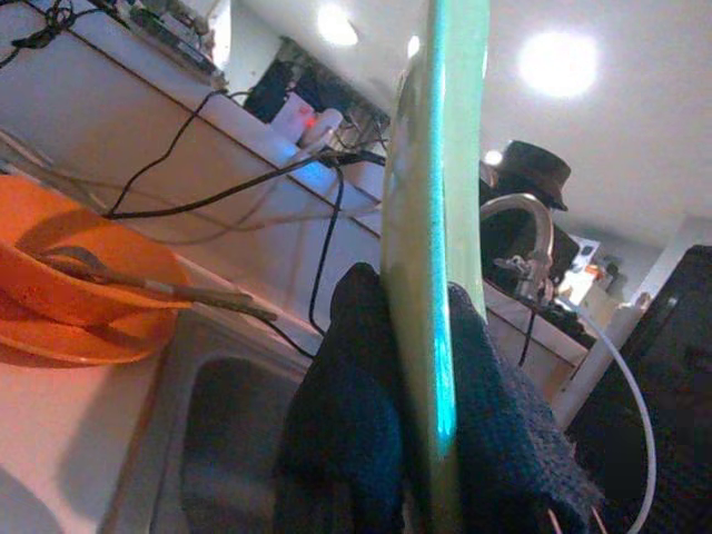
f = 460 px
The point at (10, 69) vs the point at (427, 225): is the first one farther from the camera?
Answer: yes
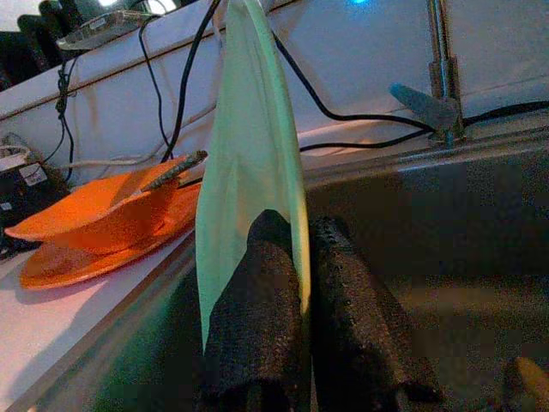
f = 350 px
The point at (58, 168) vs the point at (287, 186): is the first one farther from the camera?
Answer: yes
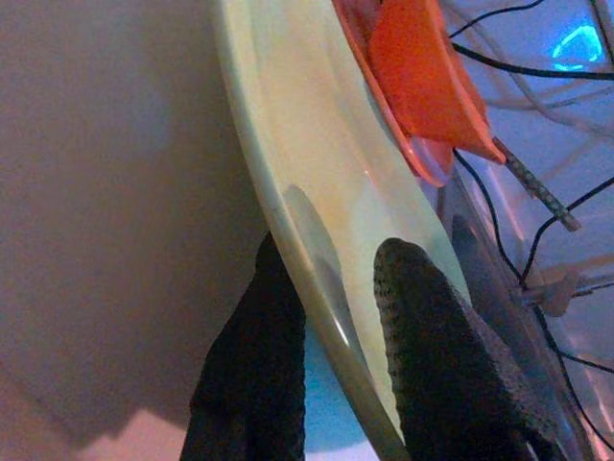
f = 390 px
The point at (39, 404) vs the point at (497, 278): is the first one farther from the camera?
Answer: no
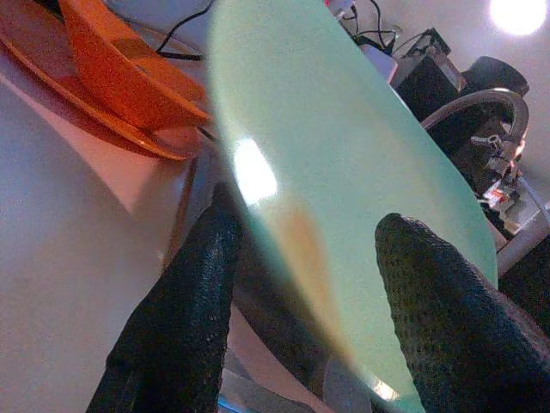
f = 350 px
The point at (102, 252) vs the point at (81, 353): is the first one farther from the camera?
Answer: yes
